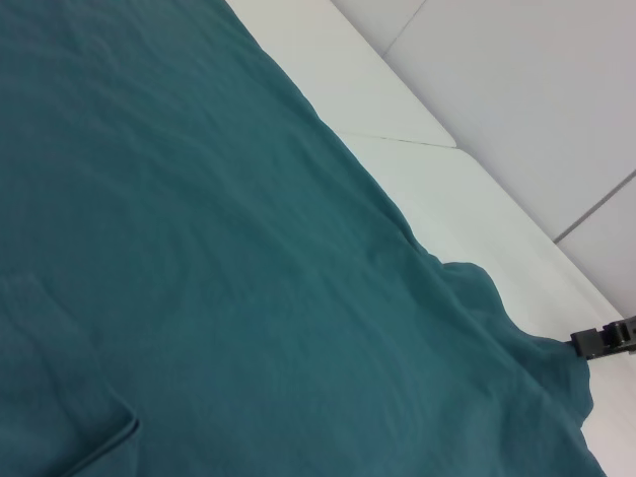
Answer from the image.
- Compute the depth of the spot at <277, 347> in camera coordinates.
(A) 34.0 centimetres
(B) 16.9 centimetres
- (A)
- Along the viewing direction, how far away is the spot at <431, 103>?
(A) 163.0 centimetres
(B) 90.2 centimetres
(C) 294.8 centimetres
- (B)
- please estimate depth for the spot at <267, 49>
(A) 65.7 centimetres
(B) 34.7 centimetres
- (A)
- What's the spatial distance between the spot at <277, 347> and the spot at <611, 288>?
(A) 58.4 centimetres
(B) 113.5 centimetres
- (A)
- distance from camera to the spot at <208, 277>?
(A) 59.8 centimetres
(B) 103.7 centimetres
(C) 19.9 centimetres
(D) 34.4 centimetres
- (D)
